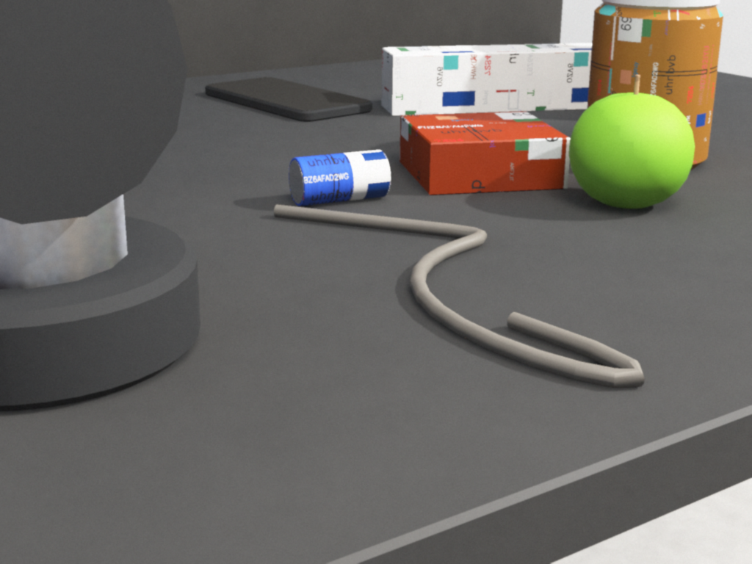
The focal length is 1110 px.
Guess the length of the battery. A rough figure will do. Don't use digits. two inches
Jaw opening for the battery? A rough figure will do. Don't use digits. one inch
